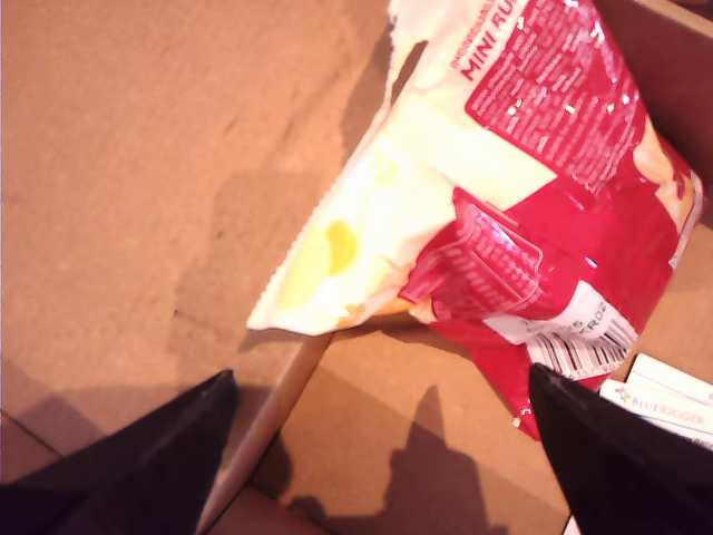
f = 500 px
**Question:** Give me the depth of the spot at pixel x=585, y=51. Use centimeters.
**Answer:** 11.9 cm

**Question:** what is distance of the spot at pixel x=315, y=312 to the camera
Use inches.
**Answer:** 4.4 in

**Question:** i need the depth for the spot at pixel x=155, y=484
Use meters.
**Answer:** 0.093 m

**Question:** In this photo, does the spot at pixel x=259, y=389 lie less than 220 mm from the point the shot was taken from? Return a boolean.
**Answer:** true

